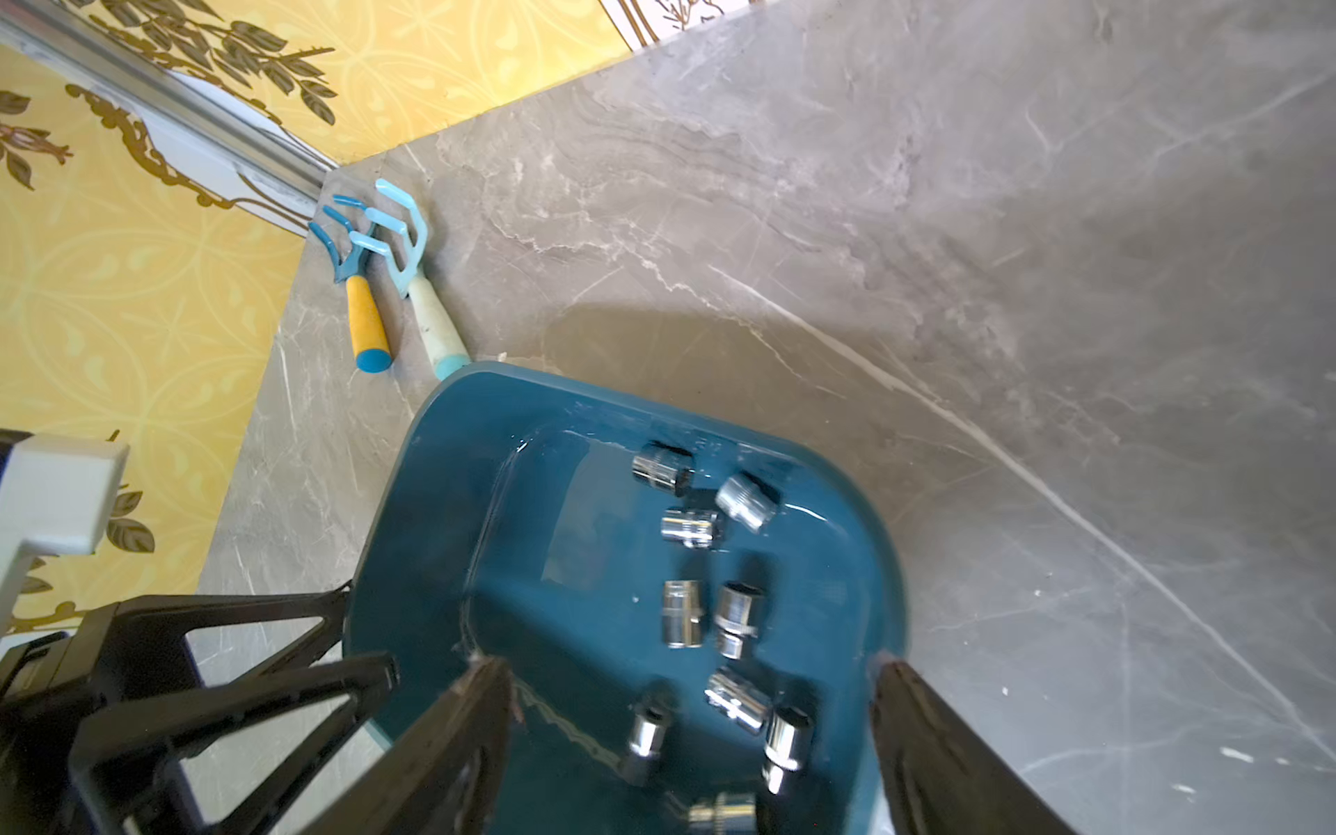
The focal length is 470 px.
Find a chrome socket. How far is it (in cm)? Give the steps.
Pixel: (740, 497)
Edges: (725, 482), (766, 523)
Apparent size = √((766 − 725)² + (523 − 482)²) = 58 px
Actual size ≈ 2.5 cm
Depth = focal length × actual size ÷ apparent size = 470 × 2.5 ÷ 58 = 20.3 cm
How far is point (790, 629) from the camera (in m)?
0.204
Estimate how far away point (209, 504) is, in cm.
50.7
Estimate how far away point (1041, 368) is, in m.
0.185
